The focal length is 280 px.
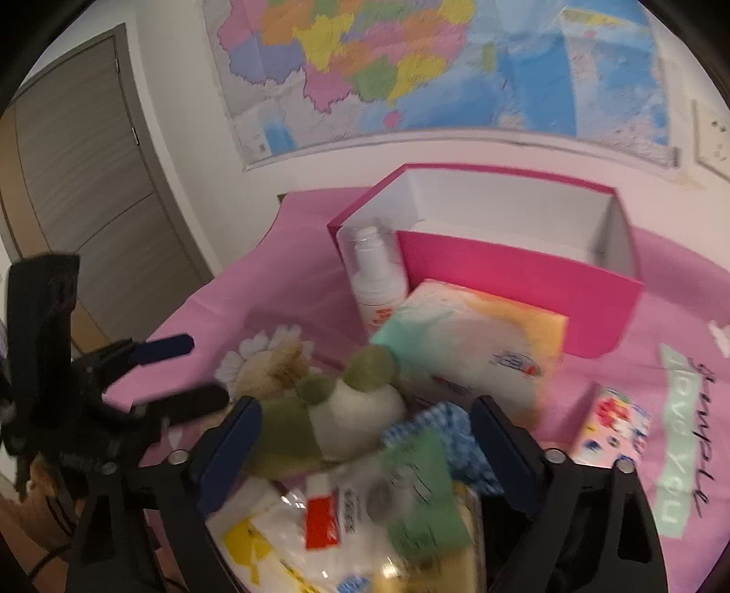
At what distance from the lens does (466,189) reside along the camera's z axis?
32.3 centimetres

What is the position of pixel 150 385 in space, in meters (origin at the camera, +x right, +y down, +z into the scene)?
(-0.301, 0.091, 0.296)

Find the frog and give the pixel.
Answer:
(320, 411)

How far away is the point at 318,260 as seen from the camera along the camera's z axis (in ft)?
1.352

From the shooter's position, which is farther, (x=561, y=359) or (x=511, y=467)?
(x=561, y=359)

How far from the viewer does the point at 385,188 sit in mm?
324

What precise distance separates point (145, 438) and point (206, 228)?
4.458 feet

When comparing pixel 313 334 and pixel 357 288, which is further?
pixel 313 334

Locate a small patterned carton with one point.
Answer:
[612, 424]

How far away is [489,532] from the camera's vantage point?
0.102 metres

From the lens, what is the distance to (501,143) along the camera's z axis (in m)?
0.289

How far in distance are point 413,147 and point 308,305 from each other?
0.290 meters

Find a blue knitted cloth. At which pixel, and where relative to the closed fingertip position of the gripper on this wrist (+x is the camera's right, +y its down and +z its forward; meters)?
(461, 444), offset (0.050, 0.030, 0.006)

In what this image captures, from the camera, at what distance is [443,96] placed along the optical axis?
0.934 feet

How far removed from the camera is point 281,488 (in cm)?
17.4

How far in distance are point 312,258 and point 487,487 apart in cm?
38.4

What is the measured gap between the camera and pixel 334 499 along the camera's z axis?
0.448 ft

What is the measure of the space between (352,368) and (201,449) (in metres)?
0.109

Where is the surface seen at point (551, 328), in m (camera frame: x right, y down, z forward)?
(0.127, 0.006, 0.164)

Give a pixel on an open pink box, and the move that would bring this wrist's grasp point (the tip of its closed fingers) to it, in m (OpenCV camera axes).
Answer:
(525, 283), offset (0.114, -0.063, 0.052)

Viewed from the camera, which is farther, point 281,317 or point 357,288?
point 281,317
